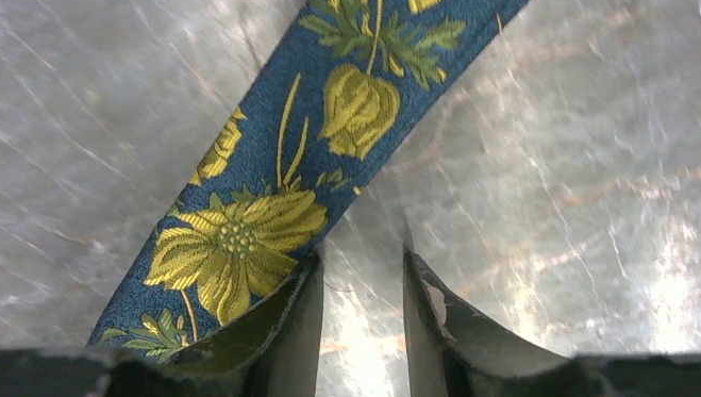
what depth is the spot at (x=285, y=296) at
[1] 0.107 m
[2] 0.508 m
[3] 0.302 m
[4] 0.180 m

1

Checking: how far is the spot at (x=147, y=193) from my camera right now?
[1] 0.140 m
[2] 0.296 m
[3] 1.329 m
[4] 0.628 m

1

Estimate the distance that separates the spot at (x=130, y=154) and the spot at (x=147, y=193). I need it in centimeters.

1.3 cm

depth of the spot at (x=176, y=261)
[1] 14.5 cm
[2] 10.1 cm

1

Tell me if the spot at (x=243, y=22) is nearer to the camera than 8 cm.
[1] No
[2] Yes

1

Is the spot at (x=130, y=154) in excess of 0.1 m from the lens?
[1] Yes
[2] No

1

